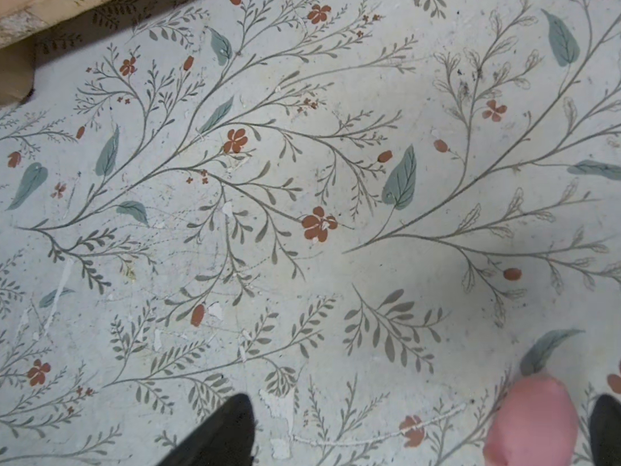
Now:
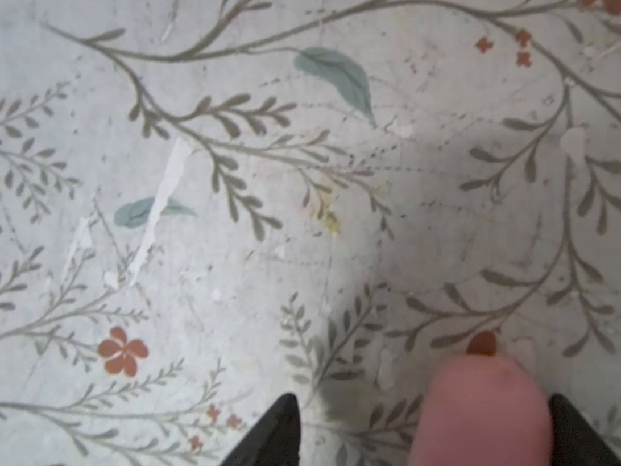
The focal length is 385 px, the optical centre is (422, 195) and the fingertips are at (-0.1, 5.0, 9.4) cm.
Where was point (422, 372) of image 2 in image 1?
[173, 335]
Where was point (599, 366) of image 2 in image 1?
[248, 305]
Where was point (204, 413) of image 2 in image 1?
[75, 392]
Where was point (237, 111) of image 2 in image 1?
[93, 239]
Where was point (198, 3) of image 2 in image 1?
[78, 198]
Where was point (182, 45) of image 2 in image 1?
[71, 218]
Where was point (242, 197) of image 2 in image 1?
[94, 276]
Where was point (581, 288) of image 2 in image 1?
[237, 271]
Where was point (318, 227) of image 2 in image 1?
[126, 280]
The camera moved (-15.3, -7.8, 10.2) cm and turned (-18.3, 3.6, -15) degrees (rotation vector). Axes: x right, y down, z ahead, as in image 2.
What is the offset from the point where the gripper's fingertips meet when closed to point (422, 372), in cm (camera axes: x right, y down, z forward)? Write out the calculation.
In image 1: (173, 335)
Lens distortion: small
Without the rotation = (173, 335) rotated by (18.3, -3.6, 15) degrees = (135, 139)
Disparity in x = 135 - 422 = -287 px
Pixels from centre = 135 - 422 = -287 px
Depth = (focal length × move right - pixels from centre × move ahead) / disparity = (385 × (-15.3) - (-287) × 10.2) / (-287) = (-5890.5 - (-2927.4)) / (-287) = -2963.1 / (-287) = 10.3 cm
Right of the camera ≈ 0.0 cm
Down from the camera ≈ 4.5 cm
From the fingertips = (right, down, depth) - fingertips = (0.0, 4.5, 10.3) - (-0.1, 5.0, 9.4) = (0.1, -0.5, 0.9) cm
Would closing now pinch that exact spot? maybe
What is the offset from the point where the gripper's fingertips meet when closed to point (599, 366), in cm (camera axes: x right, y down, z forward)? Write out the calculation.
In image 1: (248, 305)
Lens distortion: small
Without the rotation = (248, 305) rotated by (18.3, -3.6, 15) degrees = (215, 130)
Disparity in x = 215 - 599 = -384 px
Pixels from centre = 215 - 422 = -207 px
Depth = (focal length × move right - pixels from centre × move ahead) / disparity = (385 × (-15.3) - (-207) × 10.2) / (-384) = (-5890.5 - (-2111.4)) / (-384) = -3779.1 / (-384) = 9.8 cm
Right of the camera ≈ 4.5 cm
Down from the camera ≈ 4.1 cm
From the fingertips = (right, down, depth) - fingertips = (4.5, 4.1, 9.8) - (-0.1, 5.0, 9.4) = (4.6, -0.9, 0.4) cm
Would closing now pinch that exact spot? maybe
